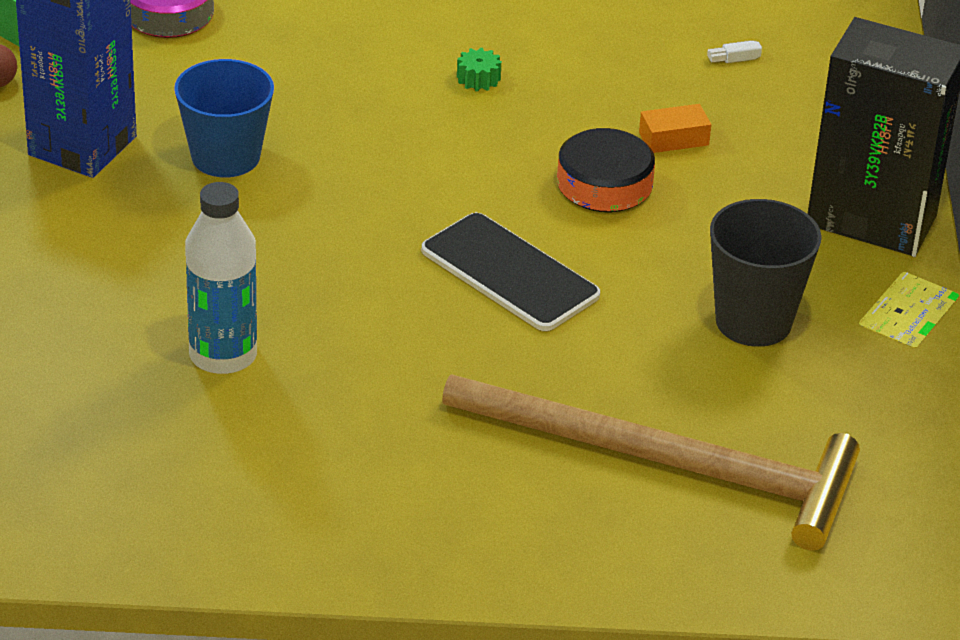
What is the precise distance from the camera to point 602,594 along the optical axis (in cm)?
210.5

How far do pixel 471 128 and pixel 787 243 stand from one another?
1.161 feet

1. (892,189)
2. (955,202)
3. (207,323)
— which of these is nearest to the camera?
(207,323)

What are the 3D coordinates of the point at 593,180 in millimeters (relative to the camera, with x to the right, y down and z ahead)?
(98, -121, 2440)

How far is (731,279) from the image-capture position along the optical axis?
228.5 cm

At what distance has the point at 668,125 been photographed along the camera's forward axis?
2.524 metres

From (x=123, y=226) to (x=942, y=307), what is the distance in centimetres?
70.1

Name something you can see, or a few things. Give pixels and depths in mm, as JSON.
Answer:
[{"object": "cup", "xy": [760, 268], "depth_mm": 2261}, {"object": "hammer", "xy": [678, 451], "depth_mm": 2197}]

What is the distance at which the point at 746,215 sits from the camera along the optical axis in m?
2.332

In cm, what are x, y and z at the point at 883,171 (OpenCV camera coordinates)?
(34.2, -12.6, 239.1)

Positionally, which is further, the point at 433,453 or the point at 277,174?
the point at 277,174

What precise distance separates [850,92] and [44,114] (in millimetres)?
695

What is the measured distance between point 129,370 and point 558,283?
1.209 ft

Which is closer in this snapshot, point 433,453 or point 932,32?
point 433,453

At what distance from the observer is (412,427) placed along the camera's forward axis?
2238 millimetres

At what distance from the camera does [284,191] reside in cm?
246.6

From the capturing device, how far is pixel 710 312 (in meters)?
2.362

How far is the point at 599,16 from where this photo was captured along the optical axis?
106.11 inches
